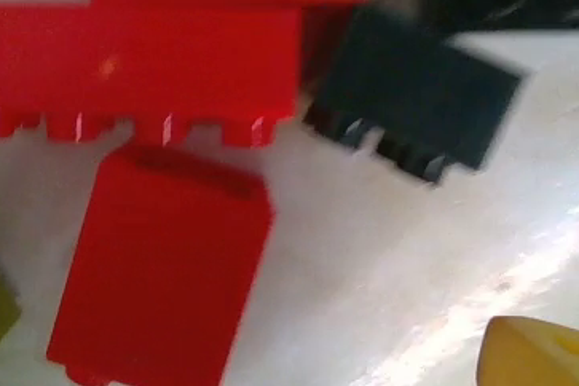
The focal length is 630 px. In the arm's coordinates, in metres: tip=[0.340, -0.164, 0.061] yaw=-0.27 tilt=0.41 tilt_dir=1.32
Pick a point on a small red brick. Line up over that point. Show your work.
Small red brick: pixel (161, 295)
Going straight down, the gripper lands at: (220, 309)
Error right in the image ≈ -0.010 m
Error up in the image ≈ 0.002 m
Image right, in the arm's axes = (cos(yaw), sin(yaw)) = (cos(-0.27), sin(-0.27)) = (0.964, -0.267)
Image up, in the arm's axes = (-sin(yaw), cos(yaw)) = (0.267, 0.964)
Move = error right * image right + error up * image up = -0.010 * (0.964, -0.267) + 0.002 * (0.267, 0.964) = (-0.009, 0.005) m
Goal = tip + move = (0.340, -0.164) + (-0.009, 0.005) = (0.331, -0.159) m
Distance to move = sqrt((-0.009)^2 + 0.005^2) = 0.010 m
Lined up to begin with (within 0.02 m)? 0.010 < 0.02, so yes
